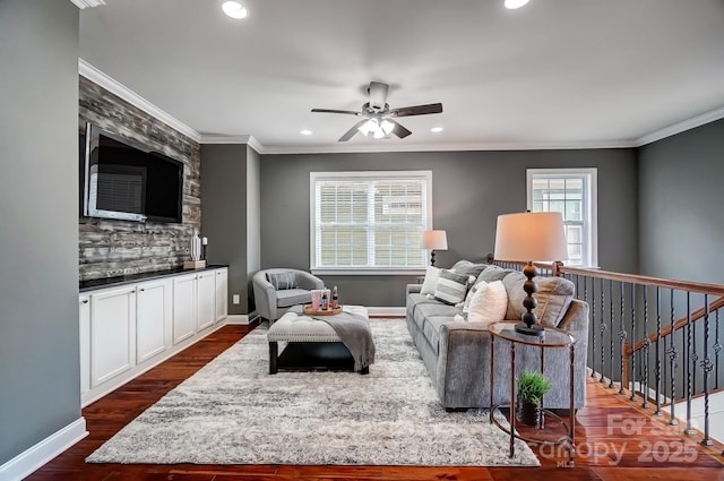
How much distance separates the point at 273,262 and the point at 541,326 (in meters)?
4.22

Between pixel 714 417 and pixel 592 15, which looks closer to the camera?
pixel 592 15

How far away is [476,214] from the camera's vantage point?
533 cm

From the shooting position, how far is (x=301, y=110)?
3.84 m

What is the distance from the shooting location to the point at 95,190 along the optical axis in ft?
9.56

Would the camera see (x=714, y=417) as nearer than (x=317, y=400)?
No

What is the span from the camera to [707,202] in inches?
163

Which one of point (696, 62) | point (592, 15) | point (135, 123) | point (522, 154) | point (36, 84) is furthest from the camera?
point (522, 154)

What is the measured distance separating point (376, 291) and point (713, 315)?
163 inches

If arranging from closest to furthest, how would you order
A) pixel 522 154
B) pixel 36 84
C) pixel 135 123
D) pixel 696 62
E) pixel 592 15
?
1. pixel 36 84
2. pixel 592 15
3. pixel 696 62
4. pixel 135 123
5. pixel 522 154

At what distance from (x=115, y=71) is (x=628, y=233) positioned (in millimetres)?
6784

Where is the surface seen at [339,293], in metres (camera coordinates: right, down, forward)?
(-0.35, 0.85, 5.42)

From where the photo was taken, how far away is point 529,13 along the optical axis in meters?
2.20

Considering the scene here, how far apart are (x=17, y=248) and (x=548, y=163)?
236 inches

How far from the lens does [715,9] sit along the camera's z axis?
2.17 m

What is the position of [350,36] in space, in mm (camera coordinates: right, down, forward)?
(-86, -1479, 2455)

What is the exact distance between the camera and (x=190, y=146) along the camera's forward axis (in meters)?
4.66

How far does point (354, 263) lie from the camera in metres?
5.45

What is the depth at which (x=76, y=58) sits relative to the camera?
6.72ft

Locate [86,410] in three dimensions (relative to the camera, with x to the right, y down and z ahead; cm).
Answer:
(-196, 121, 240)

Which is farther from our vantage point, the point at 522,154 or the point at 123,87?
the point at 522,154

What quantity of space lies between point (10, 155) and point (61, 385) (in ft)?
4.24

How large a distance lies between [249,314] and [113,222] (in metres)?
2.24
